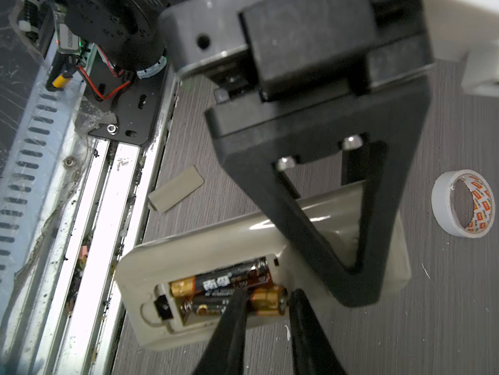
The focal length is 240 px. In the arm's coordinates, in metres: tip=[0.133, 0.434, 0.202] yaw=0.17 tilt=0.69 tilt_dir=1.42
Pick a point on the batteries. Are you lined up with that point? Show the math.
Batteries: at (226, 279)
Where the gripper would land, going straight down: (265, 298)
Offset right in the picture ≈ -0.015 m
Offset up in the picture ≈ 0.005 m
Picture right, in the arm's axes = (cos(yaw), sin(yaw)) = (cos(0.17), sin(0.17)) = (0.986, 0.169)
Picture up, in the arm's axes = (-sin(yaw), cos(yaw)) = (-0.169, 0.986)
Move = offset right * picture right + offset up * picture up = -0.015 * (0.986, 0.169) + 0.005 * (-0.169, 0.986) = (-0.016, 0.002) m
New position = tip + move = (0.133, 0.434) + (-0.016, 0.002) = (0.117, 0.436) m
Length of the move = sqrt((-0.016)^2 + 0.002^2) = 0.016 m
Lined up (within 0.02 m)? 0.016 < 0.02, so yes
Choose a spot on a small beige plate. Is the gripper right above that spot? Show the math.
Small beige plate: at (175, 189)
Where the gripper would land, going straight down: (265, 298)
Offset right in the picture ≈ -0.058 m
Offset up in the picture ≈ 0.057 m
Picture right, in the arm's axes = (cos(yaw), sin(yaw)) = (cos(0.17), sin(0.17)) = (0.986, 0.169)
Picture up, in the arm's axes = (-sin(yaw), cos(yaw)) = (-0.169, 0.986)
Move = offset right * picture right + offset up * picture up = -0.058 * (0.986, 0.169) + 0.057 * (-0.169, 0.986) = (-0.067, 0.046) m
New position = tip + move = (0.133, 0.434) + (-0.067, 0.046) = (0.066, 0.480) m
Length of the move = sqrt((-0.067)^2 + 0.046^2) = 0.081 m
Lined up (within 0.02 m)? 0.081 >= 0.02, so no
